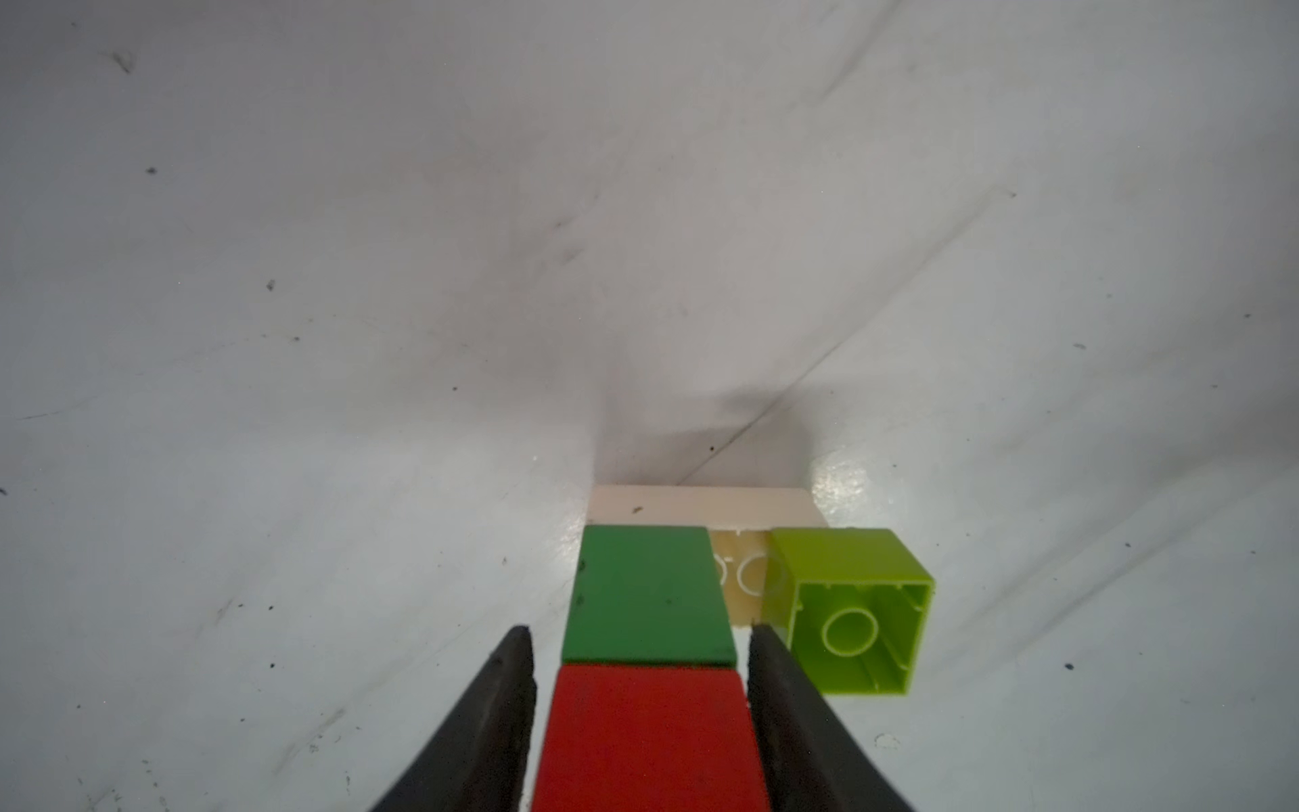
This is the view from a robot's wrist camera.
To bring the camera into contact with one of the red brick at pixel (647, 737) or the lime brick at pixel (850, 603), which needs more travel?
The lime brick.
Were the photo reflected across its horizontal midline, where would the lime brick at pixel (850, 603) end up, right or left?
Right.
Of the two ends of the x-interval covering the lime brick at pixel (850, 603) and the dark green brick at pixel (647, 597), which, right or left, is set by the dark green brick at pixel (647, 597)?
Left.
